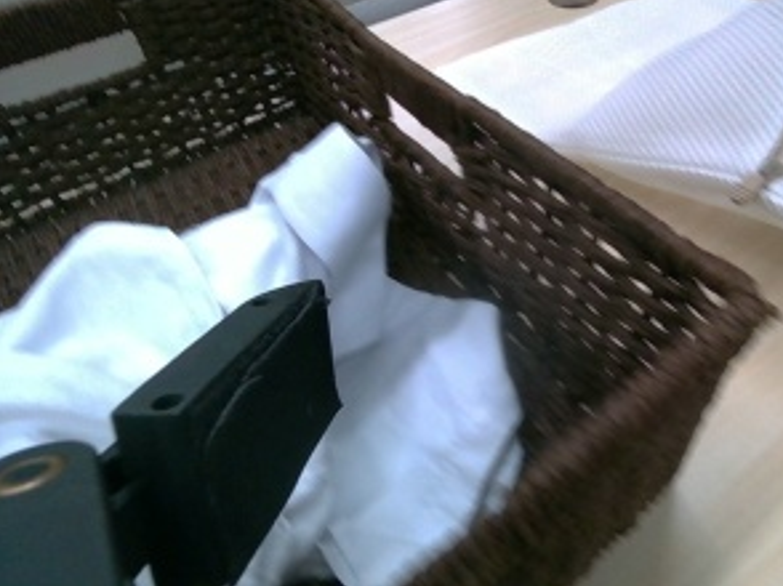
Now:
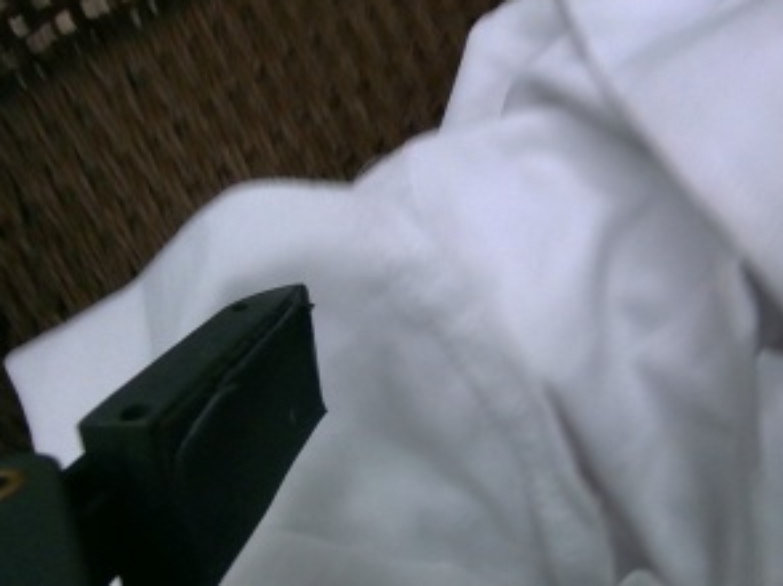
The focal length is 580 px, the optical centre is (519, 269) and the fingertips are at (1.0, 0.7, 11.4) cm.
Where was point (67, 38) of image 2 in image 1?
[48, 210]
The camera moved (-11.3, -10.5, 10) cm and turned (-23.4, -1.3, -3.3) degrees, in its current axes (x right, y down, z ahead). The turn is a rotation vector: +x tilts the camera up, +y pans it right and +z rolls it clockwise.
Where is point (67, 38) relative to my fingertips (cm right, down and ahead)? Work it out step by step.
Match in image 1: (48, 210)
Lens distortion: small
Corrected for the turn = (48, 210) rotated by (23.4, 1.3, 3.3) degrees = (14, -84)
Shift in y = -84 - 38 = -122 px
Pixels from centre = -84 - 269 = -353 px
Depth = (focal length * move down - pixels from centre * move ahead) / shift = (580 * (-10.5) - (-353) * 10) / (-122) = (-6090 - (-3530)) / (-122) = -2560 / (-122) = 21.0 cm
Right of the camera ≈ -16.6 cm
Down from the camera ≈ -8.5 cm
Offset = (right, down, depth) - fingertips = (-16.6, -8.5, 21.0) - (1.0, 0.7, 11.4) = (-17.6, -9.2, 9.6) cm
Between the fingers? no
